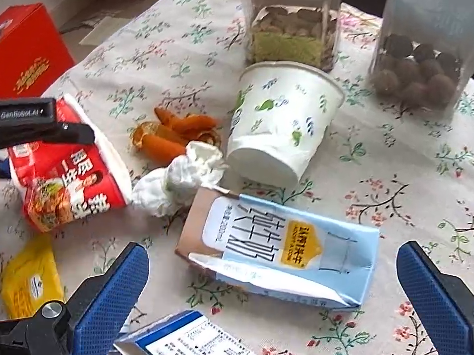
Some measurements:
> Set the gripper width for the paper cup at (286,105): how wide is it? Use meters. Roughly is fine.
about 0.07 m
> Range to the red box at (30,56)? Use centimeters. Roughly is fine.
about 55 cm
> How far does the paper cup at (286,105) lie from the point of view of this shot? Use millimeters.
about 205 mm
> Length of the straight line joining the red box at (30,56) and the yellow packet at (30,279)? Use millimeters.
about 664 mm
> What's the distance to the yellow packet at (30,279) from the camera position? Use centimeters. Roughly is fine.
about 17 cm
